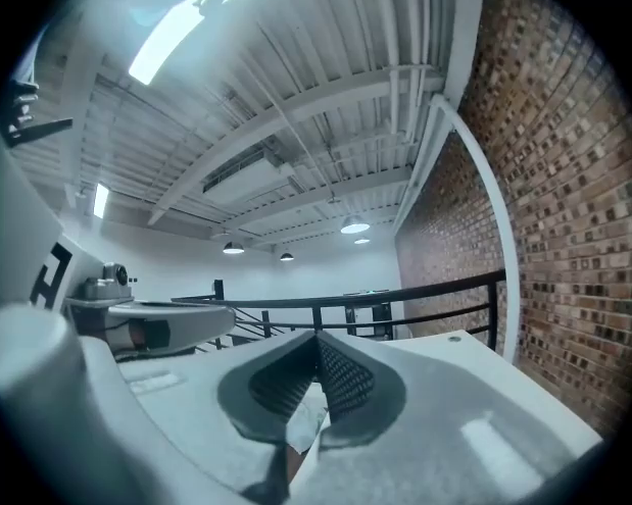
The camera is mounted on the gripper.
| nearer item, the spot at (x=365, y=193) vs the spot at (x=286, y=257) | the spot at (x=365, y=193) |
| the spot at (x=334, y=280) vs the spot at (x=344, y=155) farther | the spot at (x=334, y=280) |
| the spot at (x=264, y=213) or the spot at (x=301, y=242) in front | the spot at (x=264, y=213) |
| 3D dist the spot at (x=298, y=174) to the spot at (x=365, y=193) | 185 cm |
| distance from the spot at (x=264, y=213) to the spot at (x=334, y=280) | 353 cm |
